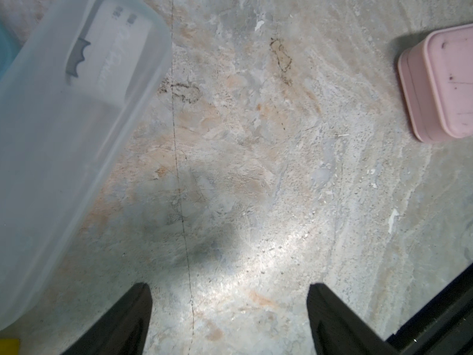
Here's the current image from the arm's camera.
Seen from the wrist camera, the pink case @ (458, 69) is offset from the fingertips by 195 millimeters to the right.
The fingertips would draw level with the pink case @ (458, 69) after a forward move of 128 millimeters.
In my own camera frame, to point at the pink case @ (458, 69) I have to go up.
